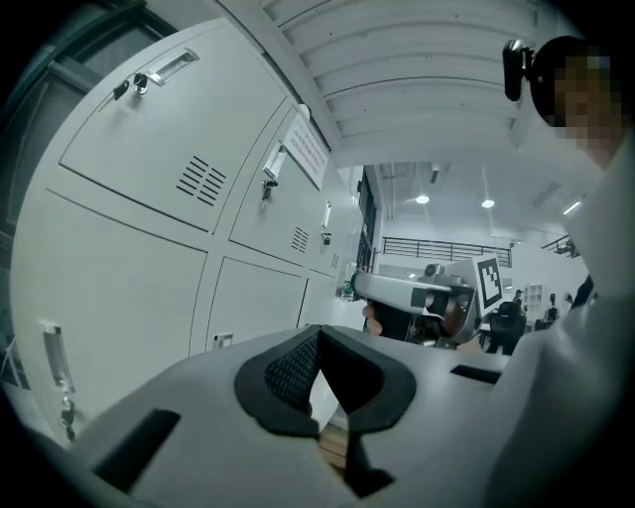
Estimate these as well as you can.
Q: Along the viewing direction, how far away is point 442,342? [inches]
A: Approx. 4.8 inches.
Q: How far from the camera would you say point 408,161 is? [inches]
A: Approx. 47.4 inches.
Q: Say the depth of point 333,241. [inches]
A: Approx. 25.7 inches.
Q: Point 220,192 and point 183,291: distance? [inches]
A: Approx. 6.8 inches.
